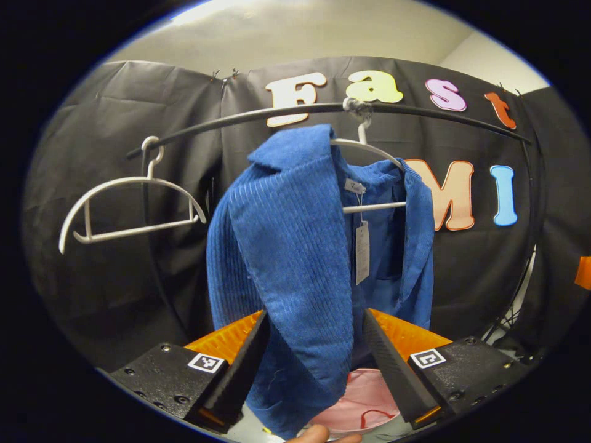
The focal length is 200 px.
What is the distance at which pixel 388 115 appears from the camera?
58.5cm

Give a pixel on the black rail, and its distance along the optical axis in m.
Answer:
[442, 114], 0.214 m

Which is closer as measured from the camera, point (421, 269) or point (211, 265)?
point (211, 265)

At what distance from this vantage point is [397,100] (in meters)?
0.565

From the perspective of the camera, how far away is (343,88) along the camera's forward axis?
25.16 inches

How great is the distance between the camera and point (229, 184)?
784 mm

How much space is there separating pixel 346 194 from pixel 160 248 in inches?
23.09

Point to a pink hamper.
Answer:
[362,406]

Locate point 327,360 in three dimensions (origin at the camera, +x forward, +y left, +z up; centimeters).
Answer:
(10.6, -2.0, -11.3)

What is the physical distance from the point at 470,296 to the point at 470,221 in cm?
36.2

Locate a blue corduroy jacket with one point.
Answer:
(294,246)

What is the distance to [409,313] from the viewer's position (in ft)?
0.966

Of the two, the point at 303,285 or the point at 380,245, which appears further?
the point at 380,245

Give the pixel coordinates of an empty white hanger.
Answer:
(128, 209)

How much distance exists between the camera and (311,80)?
0.685m

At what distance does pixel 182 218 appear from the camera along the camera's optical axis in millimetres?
621

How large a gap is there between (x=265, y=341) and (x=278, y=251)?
0.258 ft

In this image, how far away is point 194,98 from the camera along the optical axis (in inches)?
26.41

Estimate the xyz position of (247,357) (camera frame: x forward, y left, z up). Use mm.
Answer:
(81, 29, -83)

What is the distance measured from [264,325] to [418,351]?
10.1 cm

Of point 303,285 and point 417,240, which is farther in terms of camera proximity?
point 417,240
